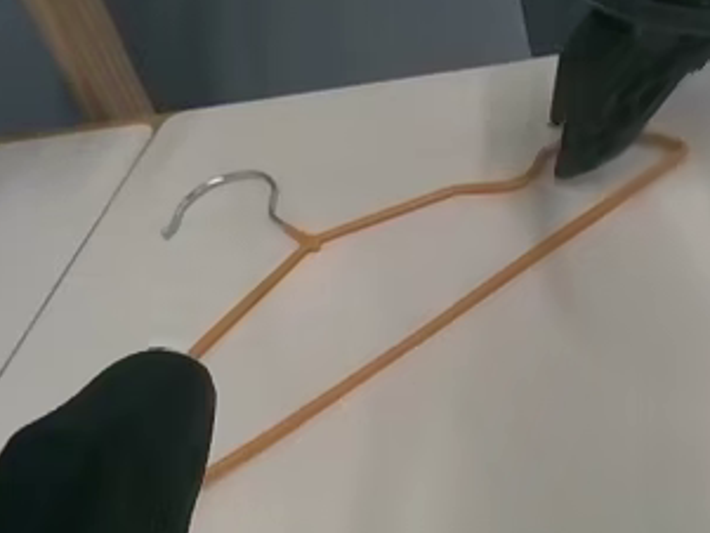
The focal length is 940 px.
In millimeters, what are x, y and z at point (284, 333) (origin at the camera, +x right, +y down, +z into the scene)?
(-26, 25, 350)

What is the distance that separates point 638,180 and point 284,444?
17.1 cm

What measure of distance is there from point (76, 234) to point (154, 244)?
49mm

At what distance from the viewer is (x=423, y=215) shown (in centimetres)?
38.2

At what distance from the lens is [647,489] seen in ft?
0.81

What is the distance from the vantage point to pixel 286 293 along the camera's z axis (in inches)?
14.48

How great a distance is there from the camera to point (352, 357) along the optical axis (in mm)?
328

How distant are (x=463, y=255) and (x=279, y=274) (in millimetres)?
76

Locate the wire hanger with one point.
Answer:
(305, 239)

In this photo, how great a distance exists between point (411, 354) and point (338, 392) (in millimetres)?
28

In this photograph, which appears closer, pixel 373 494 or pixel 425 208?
pixel 373 494

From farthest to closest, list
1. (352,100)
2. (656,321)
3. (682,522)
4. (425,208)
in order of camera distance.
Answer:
(352,100)
(425,208)
(656,321)
(682,522)

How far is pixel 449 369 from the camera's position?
309 mm

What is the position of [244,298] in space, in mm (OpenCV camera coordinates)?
(-43, 13, 375)

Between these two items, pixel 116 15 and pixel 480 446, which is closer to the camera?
pixel 480 446

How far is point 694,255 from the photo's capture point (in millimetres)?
315

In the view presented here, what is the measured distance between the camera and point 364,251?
37.5 cm

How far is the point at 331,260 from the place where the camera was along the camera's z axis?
37.6cm
